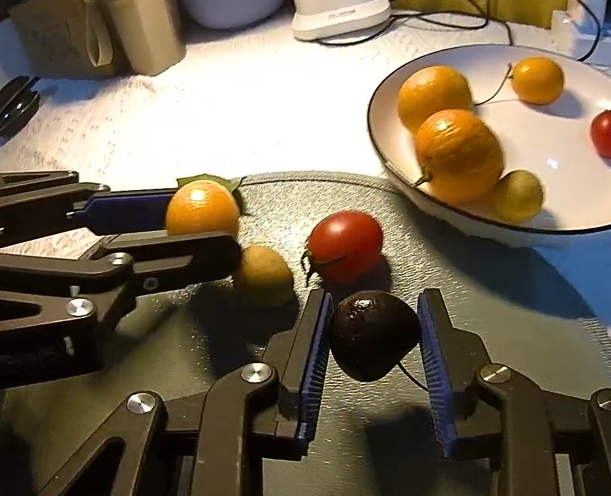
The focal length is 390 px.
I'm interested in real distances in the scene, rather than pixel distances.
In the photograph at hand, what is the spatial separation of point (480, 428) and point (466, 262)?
0.106m

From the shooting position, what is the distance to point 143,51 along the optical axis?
1.108 feet

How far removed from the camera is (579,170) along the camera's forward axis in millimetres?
170

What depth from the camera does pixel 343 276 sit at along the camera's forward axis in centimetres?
15.6

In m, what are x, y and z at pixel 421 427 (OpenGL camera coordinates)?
(0.039, -0.066, -0.125)

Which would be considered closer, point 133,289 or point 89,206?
point 133,289

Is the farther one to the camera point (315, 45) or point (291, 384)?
point (315, 45)

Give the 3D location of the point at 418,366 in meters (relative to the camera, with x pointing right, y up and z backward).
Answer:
(0.041, -0.046, -0.140)

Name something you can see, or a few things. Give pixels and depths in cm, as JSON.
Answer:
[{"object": "grey mat", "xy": [505, 291], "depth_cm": 14.8}, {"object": "tomato", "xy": [346, 245], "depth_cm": 15.2}, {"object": "dark fruit", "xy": [374, 336], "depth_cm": 10.7}]

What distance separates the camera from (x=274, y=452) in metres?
0.071

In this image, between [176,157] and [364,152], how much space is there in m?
0.133

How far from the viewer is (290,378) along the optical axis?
8.2 centimetres

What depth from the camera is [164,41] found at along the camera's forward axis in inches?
13.41

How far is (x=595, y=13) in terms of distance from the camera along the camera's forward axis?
216 millimetres

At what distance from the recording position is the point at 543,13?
278mm

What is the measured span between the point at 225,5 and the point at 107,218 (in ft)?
1.033

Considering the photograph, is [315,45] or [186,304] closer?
[186,304]

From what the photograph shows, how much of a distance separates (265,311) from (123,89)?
0.319 m
